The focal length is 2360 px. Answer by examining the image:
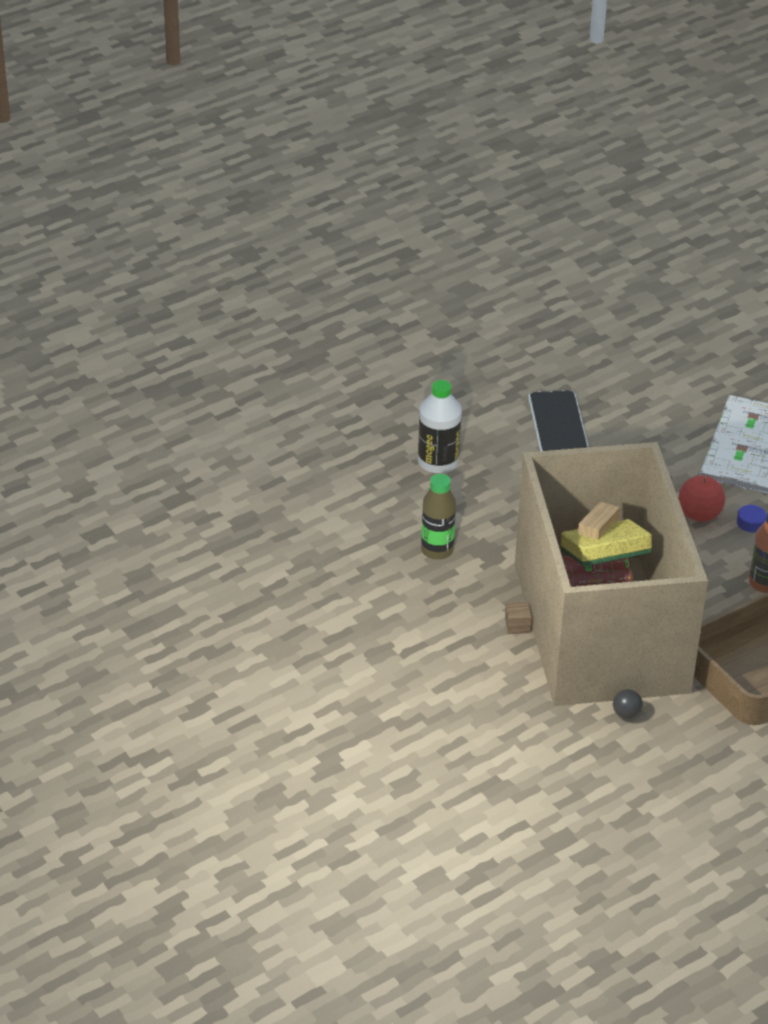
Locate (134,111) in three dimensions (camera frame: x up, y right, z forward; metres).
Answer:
(0.766, -0.477, 4.523)

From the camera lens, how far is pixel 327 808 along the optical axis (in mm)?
3201

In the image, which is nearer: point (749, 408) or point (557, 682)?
point (557, 682)

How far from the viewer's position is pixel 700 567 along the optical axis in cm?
325.3

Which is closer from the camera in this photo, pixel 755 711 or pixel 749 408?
pixel 755 711

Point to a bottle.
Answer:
(438,519)

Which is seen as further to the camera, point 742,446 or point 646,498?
point 742,446

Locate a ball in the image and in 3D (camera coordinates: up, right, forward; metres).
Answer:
(627, 704), at (-0.269, 0.341, 3.308)

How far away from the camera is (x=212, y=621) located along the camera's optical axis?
3470 millimetres

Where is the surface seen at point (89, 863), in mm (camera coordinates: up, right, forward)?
(-464, -389, 3120)

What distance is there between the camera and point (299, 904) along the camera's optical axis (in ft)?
10.089

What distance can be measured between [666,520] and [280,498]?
0.636 metres

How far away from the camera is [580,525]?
338.2cm

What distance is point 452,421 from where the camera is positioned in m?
3.671

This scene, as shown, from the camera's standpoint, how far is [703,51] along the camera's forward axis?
473.3 centimetres

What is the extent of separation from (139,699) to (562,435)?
868mm

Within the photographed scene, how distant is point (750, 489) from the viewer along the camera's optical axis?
371.8cm

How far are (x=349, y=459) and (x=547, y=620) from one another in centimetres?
55.1

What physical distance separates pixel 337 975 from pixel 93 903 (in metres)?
0.337
